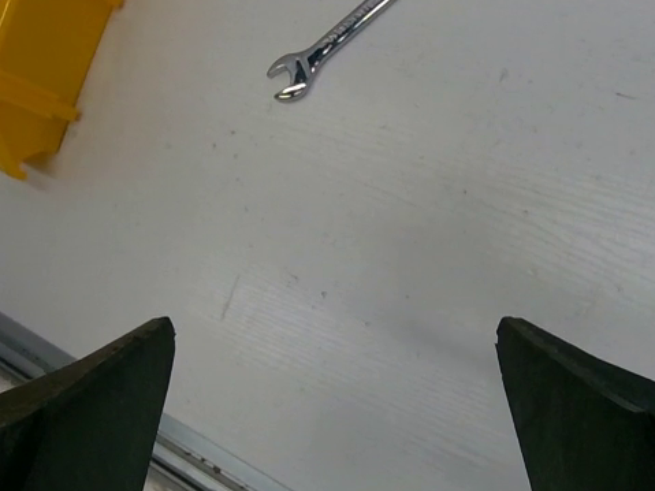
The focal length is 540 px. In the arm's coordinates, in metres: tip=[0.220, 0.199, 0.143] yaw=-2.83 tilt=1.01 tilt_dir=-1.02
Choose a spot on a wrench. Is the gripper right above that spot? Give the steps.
Wrench: pixel (304, 63)
Where the gripper would land: (434, 325)
Gap right in the image ≈ -0.075 m
Gap up in the image ≈ 0.160 m
Image right, in the arm's axes = (cos(yaw), sin(yaw)) = (cos(-2.83), sin(-2.83)) = (-0.952, -0.307)
Image up, in the arm's axes = (-sin(yaw), cos(yaw)) = (0.307, -0.952)
Move = gap right · image right + gap up · image up = -0.075 · (-0.952, -0.307) + 0.160 · (0.307, -0.952) = (0.121, -0.129) m
Target = tip + move = (0.220, 0.199) + (0.121, -0.129) = (0.341, 0.070) m
Length of the move = √(0.121² + (-0.129)²) = 0.177 m
Lined up (within 0.02 m)? 0.177 ≥ 0.02, so no
